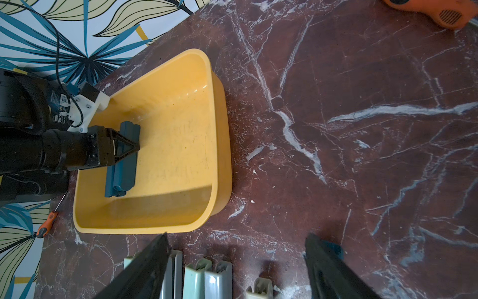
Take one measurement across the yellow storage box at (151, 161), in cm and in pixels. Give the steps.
Actual size ≈ 25.1 cm
Edge pixels: (150, 71), (153, 233)
Apparent size = √((153 − 150)² + (233 − 71)²) = 162 px
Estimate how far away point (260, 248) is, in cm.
23.0
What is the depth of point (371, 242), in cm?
17.8
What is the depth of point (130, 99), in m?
0.36
